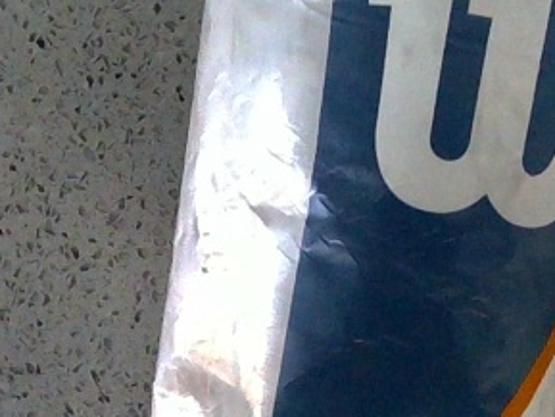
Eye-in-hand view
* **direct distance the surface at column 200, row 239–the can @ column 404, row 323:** 1.3 inches
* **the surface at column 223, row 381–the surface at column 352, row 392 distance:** 0.7 inches
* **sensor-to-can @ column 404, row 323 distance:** 3.8 inches
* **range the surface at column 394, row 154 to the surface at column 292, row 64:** 0.7 inches
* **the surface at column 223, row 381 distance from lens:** 4.1 inches
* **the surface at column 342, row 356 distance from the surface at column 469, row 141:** 1.2 inches
